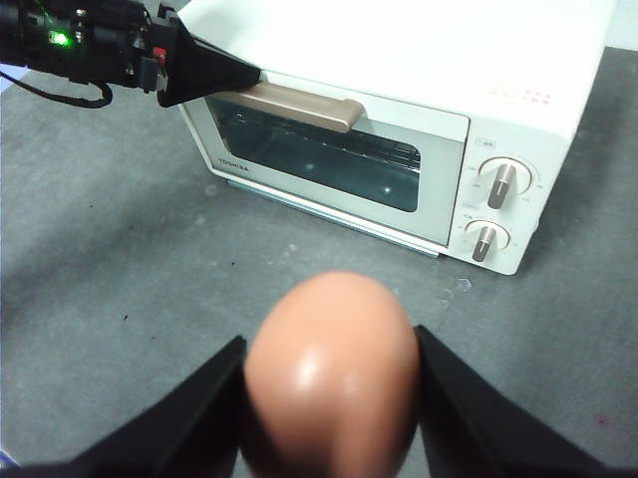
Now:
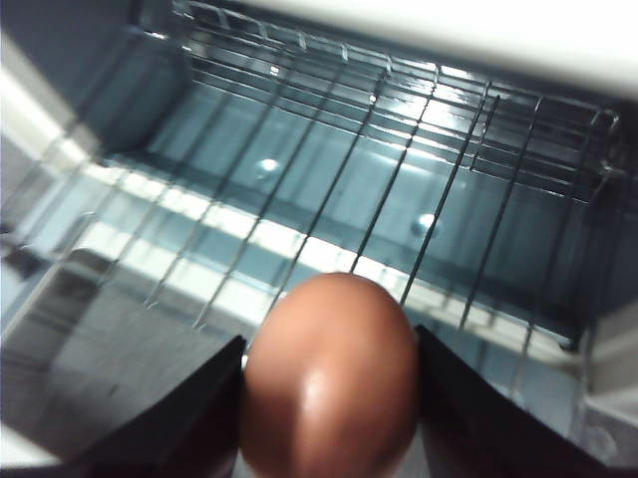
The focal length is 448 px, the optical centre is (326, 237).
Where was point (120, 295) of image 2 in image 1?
[235, 225]
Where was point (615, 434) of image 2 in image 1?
[472, 283]
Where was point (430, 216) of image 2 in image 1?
[391, 188]
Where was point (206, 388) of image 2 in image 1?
on the gripper
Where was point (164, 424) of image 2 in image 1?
on the gripper
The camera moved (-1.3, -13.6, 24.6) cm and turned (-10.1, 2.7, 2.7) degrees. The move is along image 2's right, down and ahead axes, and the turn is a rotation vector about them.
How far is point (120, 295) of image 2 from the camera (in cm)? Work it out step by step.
Match in image 1: (235, 225)
Lens distortion: small
Without the rotation = (235, 225) rotated by (10.1, -2.7, -2.7) degrees = (208, 149)
Disparity in y = 149 - 295 = -146 px
Pixels from centre = 149 - 237 = -88 px
Depth = (focal length * move down - pixels from centre * move ahead) / disparity = (448 * (-13.6) - (-88) * 24.6) / (-146) = (-6092.8 - (-2164.8)) / (-146) = -3928 / (-146) = 26.9 cm
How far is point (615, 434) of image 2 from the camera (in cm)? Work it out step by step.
Match in image 1: (472, 283)
Lens distortion: small
Without the rotation = (472, 283) rotated by (10.1, -2.7, -2.7) degrees = (449, 197)
Disparity in y = 197 - 434 = -237 px
Pixels from centre = 197 - 237 = -40 px
Depth = (focal length * move down - pixels from centre * move ahead) / disparity = (448 * (-13.6) - (-40) * 24.6) / (-237) = (-6092.8 - (-984)) / (-237) = -5108.8 / (-237) = 21.6 cm
